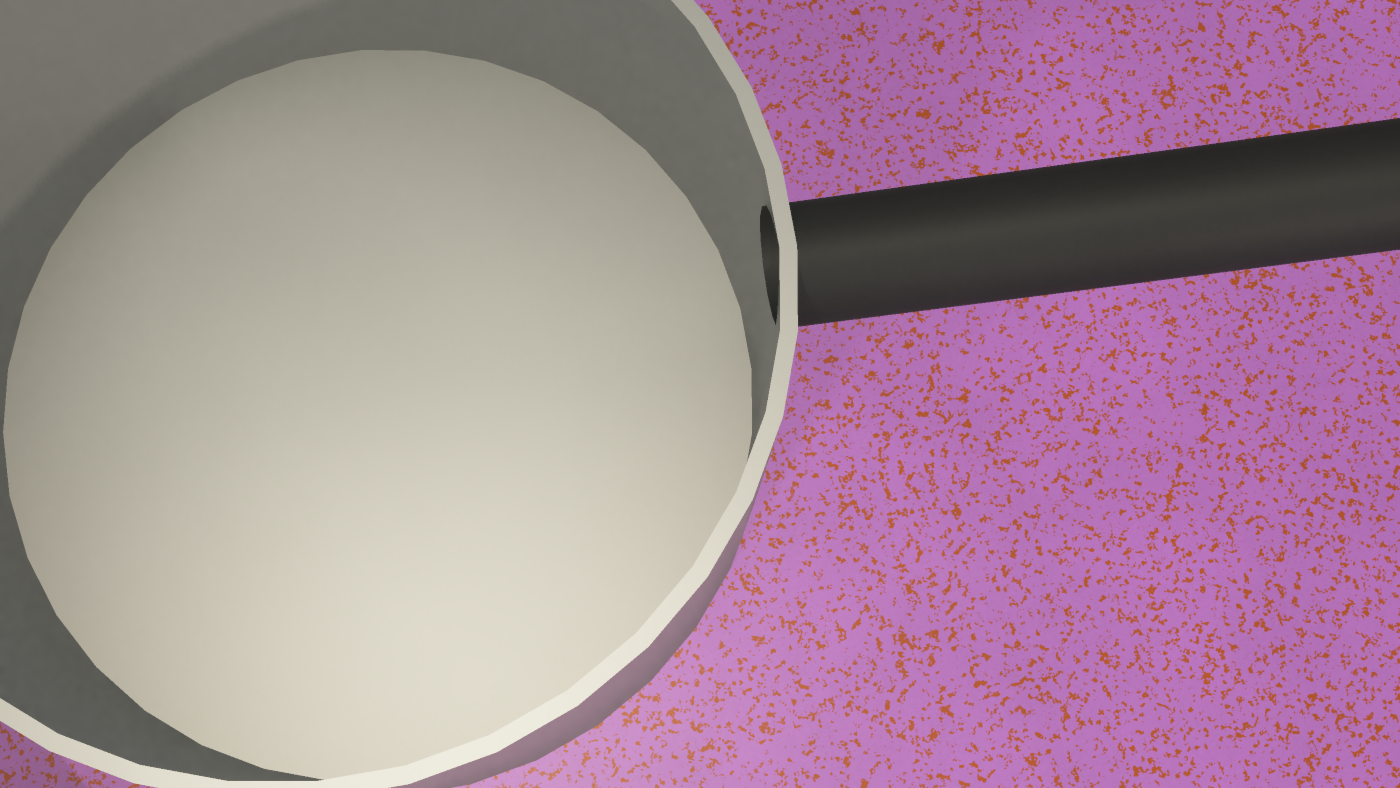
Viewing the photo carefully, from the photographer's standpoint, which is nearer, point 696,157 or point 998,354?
point 696,157

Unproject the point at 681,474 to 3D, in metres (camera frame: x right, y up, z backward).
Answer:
(-0.004, -0.017, -0.429)

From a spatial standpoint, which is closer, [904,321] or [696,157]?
[696,157]

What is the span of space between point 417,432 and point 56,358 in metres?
0.079

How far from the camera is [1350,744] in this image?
1.379ft

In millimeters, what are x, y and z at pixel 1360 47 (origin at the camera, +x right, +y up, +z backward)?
(147, 77, -453)

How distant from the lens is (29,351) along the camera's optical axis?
434 mm

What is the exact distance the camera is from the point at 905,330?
43.9cm

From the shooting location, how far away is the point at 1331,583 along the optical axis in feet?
1.403

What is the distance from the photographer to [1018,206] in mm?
339

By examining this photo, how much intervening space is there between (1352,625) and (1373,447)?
3.9cm

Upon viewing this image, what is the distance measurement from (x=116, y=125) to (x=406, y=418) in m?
0.088

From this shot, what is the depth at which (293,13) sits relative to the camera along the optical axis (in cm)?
42.6

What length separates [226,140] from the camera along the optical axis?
0.444 meters

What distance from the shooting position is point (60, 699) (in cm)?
36.5

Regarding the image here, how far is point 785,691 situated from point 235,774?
0.390 feet

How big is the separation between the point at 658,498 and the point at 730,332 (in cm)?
3.9

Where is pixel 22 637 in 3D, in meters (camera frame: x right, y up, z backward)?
(-0.128, -0.046, -0.385)

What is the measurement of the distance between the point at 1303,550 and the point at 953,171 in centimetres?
11.0

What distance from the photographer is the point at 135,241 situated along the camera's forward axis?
0.440 m
